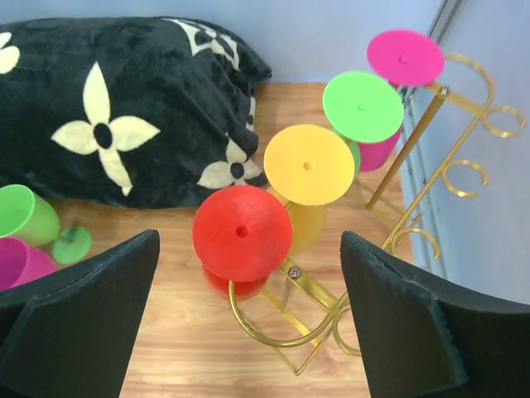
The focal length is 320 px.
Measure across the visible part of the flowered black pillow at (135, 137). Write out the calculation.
Physical size ≈ 30.0 cm
Opposite edges: (135, 17), (135, 206)
Size in the image = 206 - 17 = 189 px
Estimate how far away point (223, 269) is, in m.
0.227
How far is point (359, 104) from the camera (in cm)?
28.5
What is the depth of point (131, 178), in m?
0.485
